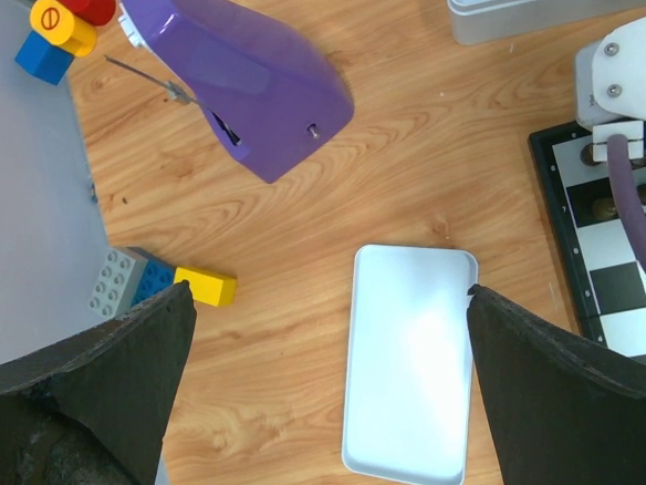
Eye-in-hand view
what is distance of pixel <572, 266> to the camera 0.345 meters
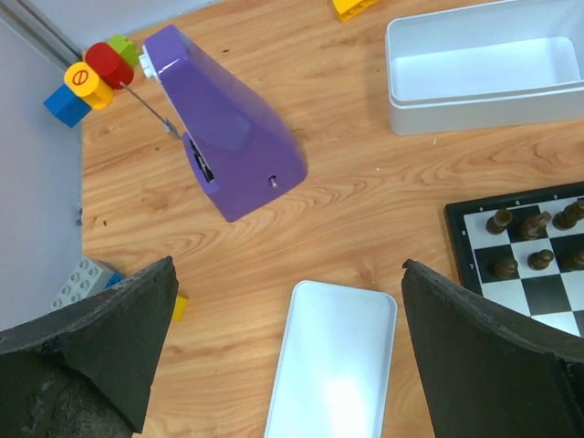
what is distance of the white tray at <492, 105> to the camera 0.360 meters
